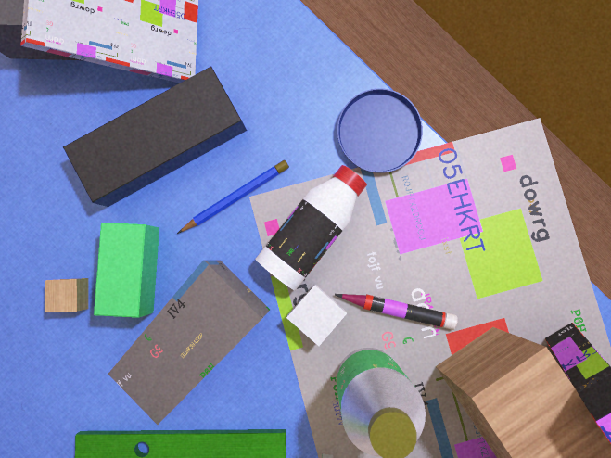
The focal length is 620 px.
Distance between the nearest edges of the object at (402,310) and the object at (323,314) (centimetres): 0.4 centimetres
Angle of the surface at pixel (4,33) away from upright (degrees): 0°
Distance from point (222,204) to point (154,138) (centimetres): 8.7 centimetres
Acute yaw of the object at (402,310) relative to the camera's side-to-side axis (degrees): 13°
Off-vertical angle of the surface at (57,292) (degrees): 90°
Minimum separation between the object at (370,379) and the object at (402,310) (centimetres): 3.3 centimetres
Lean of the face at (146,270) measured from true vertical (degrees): 0°
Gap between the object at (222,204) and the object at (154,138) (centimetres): 4.4 centimetres
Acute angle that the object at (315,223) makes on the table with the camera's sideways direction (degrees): 52°
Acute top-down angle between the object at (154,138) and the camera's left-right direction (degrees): 29°
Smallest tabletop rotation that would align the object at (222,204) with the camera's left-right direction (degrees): 33°
